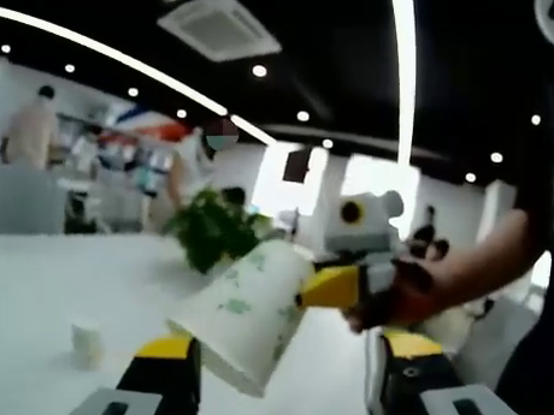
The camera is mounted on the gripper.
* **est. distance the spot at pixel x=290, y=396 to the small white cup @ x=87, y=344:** 0.36 m.
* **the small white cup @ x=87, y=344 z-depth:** 0.28 m.
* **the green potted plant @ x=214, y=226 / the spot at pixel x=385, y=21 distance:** 2.45 m.
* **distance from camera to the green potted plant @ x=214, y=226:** 0.73 m.
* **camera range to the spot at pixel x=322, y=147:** 5.77 m.
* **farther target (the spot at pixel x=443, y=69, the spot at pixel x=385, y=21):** The spot at pixel x=443, y=69.
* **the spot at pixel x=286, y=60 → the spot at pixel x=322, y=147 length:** 2.95 m.
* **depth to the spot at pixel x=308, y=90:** 3.71 m.
